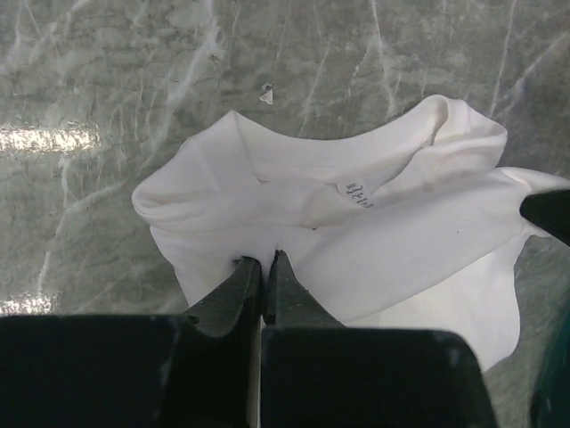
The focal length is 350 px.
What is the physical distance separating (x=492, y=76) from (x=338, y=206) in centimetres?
18.5

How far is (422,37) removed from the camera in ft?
0.80

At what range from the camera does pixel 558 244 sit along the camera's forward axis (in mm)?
355

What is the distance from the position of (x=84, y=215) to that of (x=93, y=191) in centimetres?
1.3

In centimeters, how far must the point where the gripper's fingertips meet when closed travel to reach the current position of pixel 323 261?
2.7

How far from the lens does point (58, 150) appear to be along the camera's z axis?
0.16 meters

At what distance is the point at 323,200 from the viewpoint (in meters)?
0.21

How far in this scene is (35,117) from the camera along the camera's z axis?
15.8 centimetres

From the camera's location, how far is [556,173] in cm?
33.6

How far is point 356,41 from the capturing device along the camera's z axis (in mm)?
222

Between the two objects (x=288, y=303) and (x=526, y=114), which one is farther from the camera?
(x=526, y=114)

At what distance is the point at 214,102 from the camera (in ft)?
0.62

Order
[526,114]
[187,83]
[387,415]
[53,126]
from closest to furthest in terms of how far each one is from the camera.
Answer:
[387,415], [53,126], [187,83], [526,114]

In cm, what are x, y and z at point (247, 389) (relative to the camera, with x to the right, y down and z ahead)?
(-0.7, 3.5, 7.1)

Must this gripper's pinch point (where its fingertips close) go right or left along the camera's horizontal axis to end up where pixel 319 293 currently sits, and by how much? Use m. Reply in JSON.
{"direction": "right", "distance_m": 0.022}

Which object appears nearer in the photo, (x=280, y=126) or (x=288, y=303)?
(x=288, y=303)

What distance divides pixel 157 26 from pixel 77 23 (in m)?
0.04

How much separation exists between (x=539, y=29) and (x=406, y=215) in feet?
0.82

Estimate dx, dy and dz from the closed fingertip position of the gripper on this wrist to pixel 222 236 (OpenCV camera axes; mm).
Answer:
(-26, -7, 31)

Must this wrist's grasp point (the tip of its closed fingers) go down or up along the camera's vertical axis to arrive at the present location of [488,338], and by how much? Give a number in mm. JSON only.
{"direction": "down", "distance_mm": 79}

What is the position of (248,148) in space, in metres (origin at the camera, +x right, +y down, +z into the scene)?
(-0.020, -0.038, 0.198)

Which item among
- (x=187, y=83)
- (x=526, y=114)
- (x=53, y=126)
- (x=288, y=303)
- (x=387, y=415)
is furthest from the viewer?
(x=526, y=114)

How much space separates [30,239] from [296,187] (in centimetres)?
13.5

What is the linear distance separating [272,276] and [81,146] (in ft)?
0.40

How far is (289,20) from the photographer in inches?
7.95

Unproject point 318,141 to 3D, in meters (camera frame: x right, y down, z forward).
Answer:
(0.022, -0.047, 0.220)
